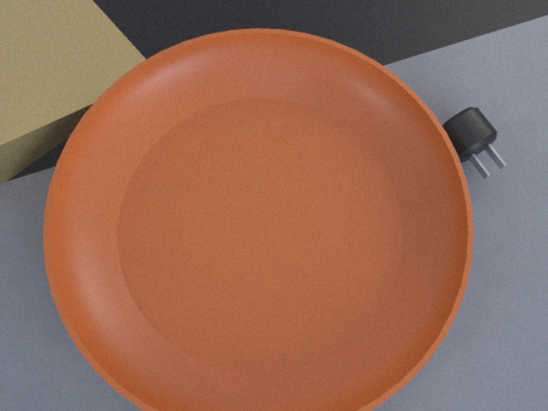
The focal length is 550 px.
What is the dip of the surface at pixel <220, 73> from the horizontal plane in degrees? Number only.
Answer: 37
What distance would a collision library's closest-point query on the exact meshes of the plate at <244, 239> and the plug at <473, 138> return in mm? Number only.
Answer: 9
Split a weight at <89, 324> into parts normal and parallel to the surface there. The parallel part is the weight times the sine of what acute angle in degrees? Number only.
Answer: 50
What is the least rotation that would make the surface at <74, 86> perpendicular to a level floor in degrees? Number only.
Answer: 72
